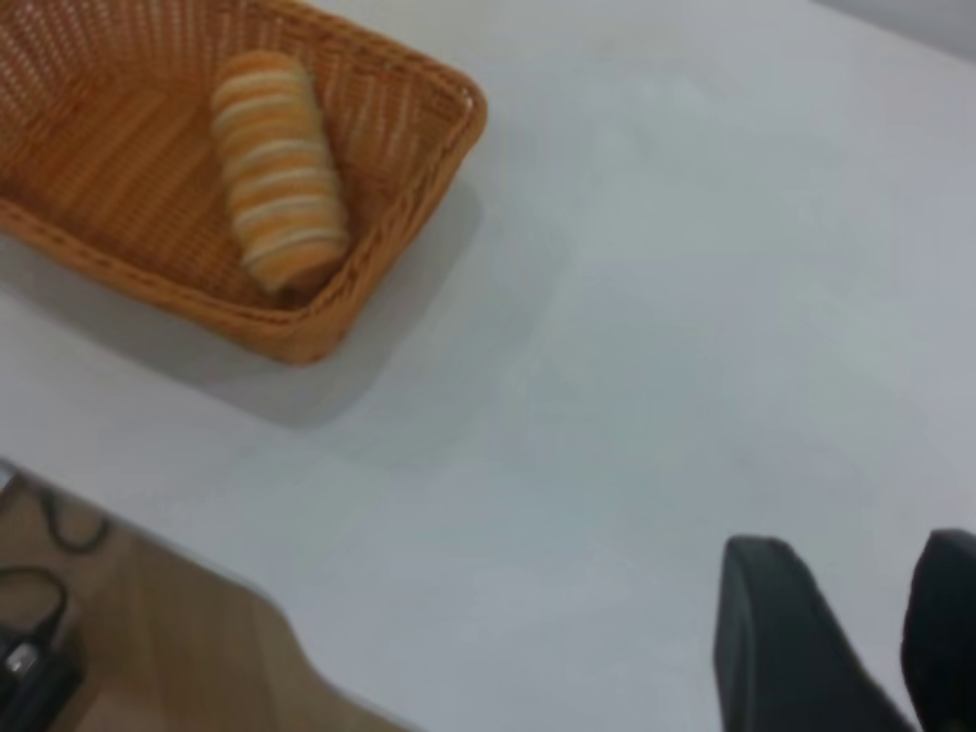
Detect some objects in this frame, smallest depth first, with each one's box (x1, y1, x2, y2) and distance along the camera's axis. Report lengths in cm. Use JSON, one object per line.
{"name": "bread loaf", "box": [212, 52, 349, 294], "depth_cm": 50.3}
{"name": "brown wicker basket", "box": [0, 0, 486, 363], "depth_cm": 56.7}

